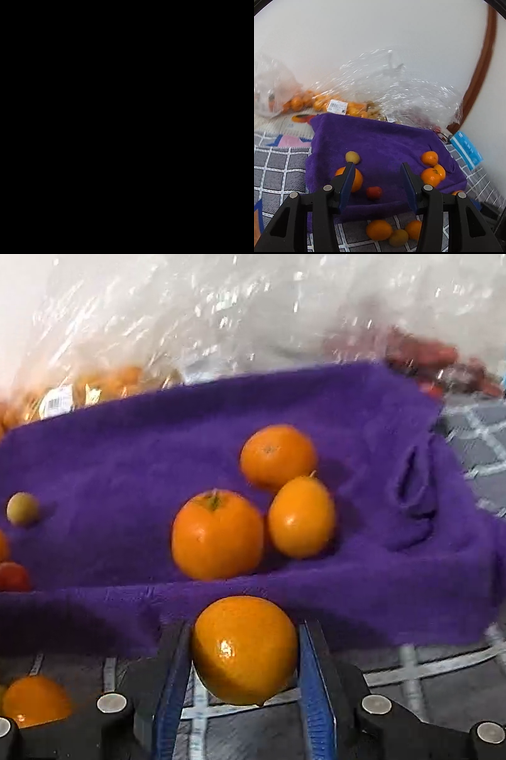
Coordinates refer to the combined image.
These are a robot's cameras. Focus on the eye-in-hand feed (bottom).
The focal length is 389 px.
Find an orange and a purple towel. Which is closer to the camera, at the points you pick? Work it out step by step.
Orange: at (244, 649), depth: about 9.9 cm
Purple towel: at (136, 457), depth: about 28.4 cm
Comparison: 9.9 < 28.4
Closer: orange
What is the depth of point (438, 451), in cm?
17.6
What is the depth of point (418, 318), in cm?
32.6
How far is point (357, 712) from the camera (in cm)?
7.2
